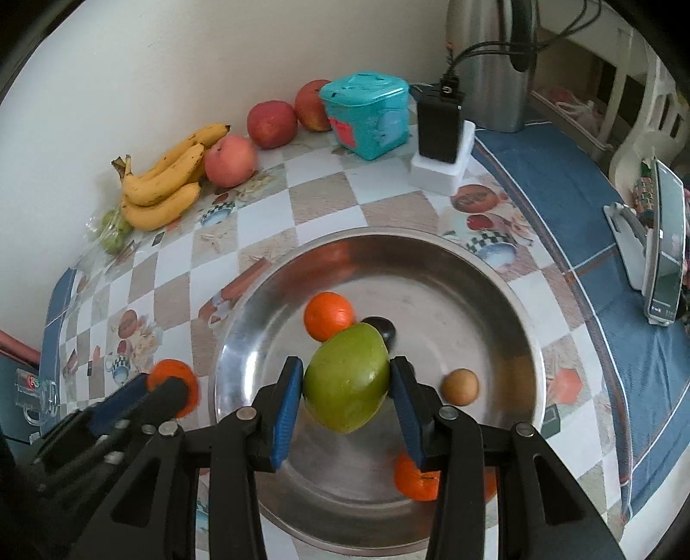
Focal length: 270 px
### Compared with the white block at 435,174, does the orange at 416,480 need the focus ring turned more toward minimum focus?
yes

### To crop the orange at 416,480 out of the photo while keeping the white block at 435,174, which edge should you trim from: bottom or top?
bottom

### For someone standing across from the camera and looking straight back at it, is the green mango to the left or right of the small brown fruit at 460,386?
right

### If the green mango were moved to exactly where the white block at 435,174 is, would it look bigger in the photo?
no

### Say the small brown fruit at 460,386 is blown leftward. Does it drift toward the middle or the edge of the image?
the middle

